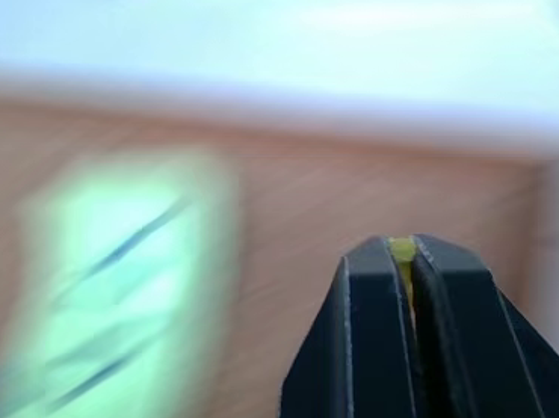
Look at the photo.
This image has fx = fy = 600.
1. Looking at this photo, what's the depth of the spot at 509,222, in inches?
about 6.7in
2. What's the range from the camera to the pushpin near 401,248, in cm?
about 9.1cm
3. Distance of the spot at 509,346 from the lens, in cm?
about 6.5cm
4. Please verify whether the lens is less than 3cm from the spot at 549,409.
no
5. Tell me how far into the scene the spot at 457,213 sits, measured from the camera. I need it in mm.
about 178mm
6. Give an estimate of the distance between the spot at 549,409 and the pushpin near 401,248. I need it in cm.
about 3.6cm
